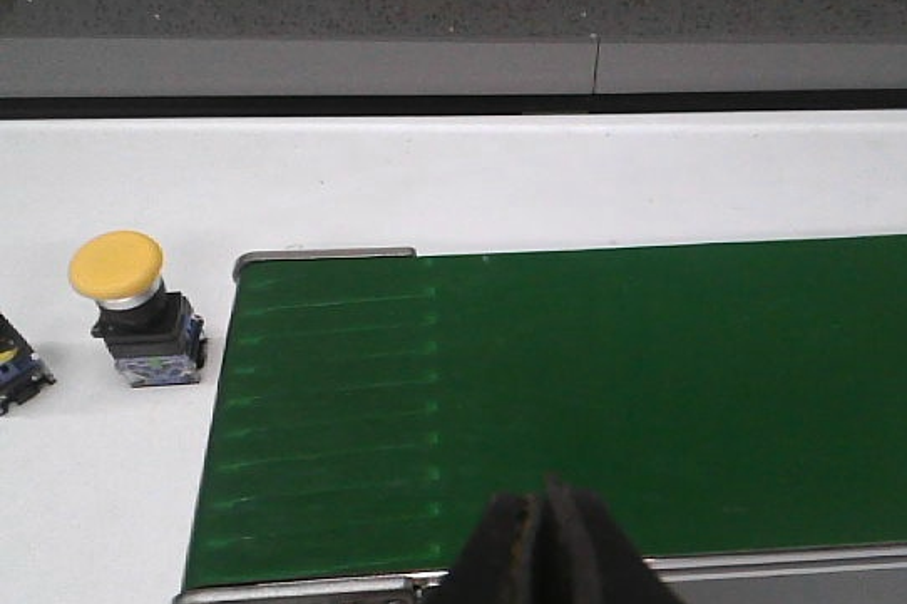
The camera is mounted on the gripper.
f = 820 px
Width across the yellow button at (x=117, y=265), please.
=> ~3.7 cm
